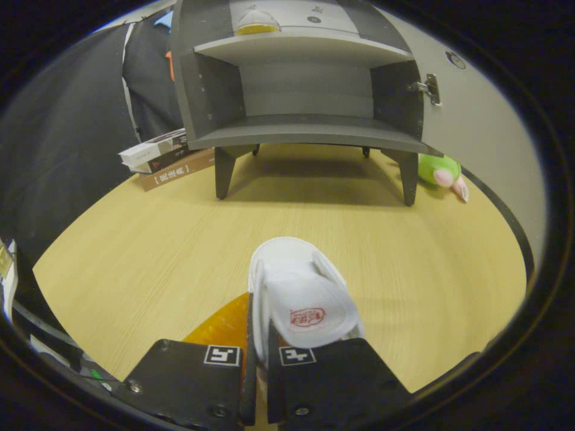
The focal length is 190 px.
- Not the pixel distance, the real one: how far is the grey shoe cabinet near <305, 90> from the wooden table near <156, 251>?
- ~53.7 centimetres
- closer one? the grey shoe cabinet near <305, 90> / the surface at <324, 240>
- The surface at <324, 240>
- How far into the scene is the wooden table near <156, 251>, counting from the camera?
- ~21.8 centimetres
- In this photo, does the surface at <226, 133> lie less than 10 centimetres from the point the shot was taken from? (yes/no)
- No
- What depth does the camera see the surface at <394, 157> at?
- ~29.6 centimetres
